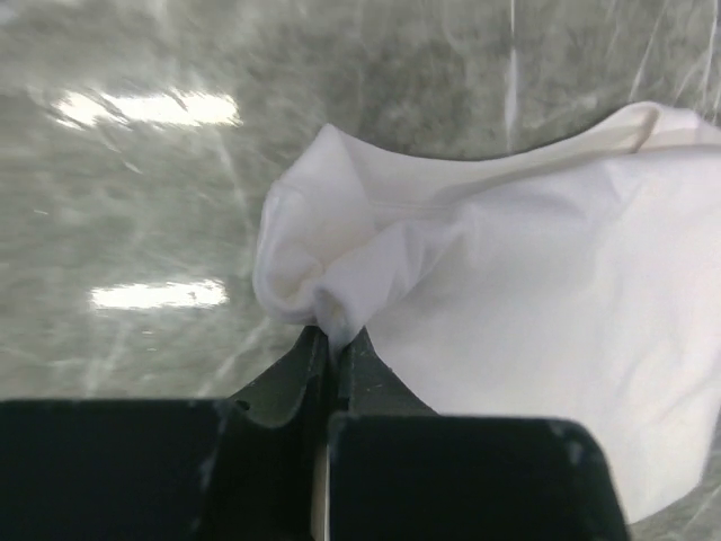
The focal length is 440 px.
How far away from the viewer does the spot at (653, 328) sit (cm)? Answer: 23.0 centimeters
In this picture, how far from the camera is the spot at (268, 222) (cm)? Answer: 18.1 centimeters
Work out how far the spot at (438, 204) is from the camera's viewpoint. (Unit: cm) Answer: 19.9 centimeters
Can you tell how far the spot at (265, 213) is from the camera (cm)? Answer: 18.7 centimeters
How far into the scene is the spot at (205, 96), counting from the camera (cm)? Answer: 17.1 centimeters
